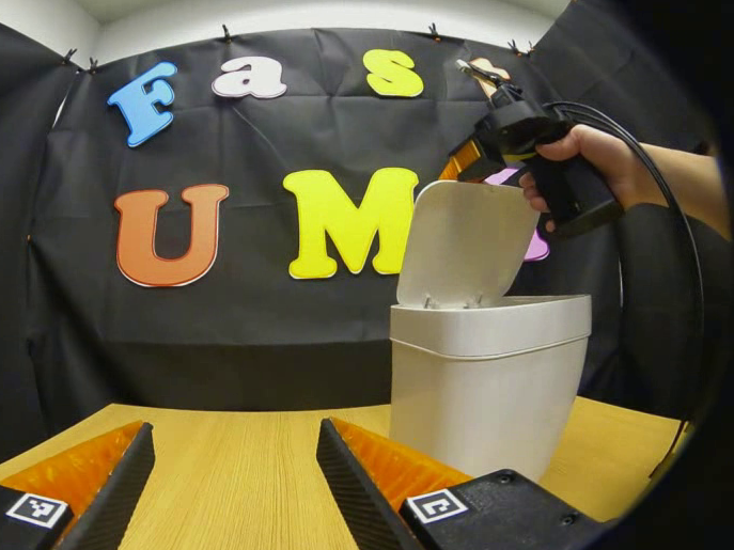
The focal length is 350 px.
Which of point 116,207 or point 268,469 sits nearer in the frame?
point 268,469

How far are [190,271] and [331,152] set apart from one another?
1.731ft

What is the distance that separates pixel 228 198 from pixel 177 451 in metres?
0.682

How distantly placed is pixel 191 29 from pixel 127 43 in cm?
26.0

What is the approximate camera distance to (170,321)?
27.40 inches

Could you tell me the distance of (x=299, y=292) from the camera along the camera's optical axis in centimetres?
81.2

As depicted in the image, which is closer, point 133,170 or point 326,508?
point 326,508

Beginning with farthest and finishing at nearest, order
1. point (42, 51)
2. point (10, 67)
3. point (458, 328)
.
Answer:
point (42, 51), point (10, 67), point (458, 328)

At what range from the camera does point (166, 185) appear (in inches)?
29.78

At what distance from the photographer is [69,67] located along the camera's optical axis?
612 mm

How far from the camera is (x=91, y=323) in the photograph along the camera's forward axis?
61.2 centimetres

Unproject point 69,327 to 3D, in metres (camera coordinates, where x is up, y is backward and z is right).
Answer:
(-0.155, -0.599, -0.718)

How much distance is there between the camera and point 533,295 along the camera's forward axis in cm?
87.6

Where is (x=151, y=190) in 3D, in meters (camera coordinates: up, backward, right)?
(0.264, -0.740, -0.548)

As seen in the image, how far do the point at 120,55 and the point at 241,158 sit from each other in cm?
75.3

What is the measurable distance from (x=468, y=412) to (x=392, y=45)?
1.278m

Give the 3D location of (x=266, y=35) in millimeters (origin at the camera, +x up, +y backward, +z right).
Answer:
(947, -883, -241)

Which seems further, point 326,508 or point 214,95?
point 214,95

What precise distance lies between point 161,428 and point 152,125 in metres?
0.920

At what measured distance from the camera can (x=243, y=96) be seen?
84.9 centimetres

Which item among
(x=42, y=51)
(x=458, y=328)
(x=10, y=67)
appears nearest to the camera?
(x=458, y=328)

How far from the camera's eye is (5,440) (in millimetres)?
357

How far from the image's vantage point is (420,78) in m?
1.001
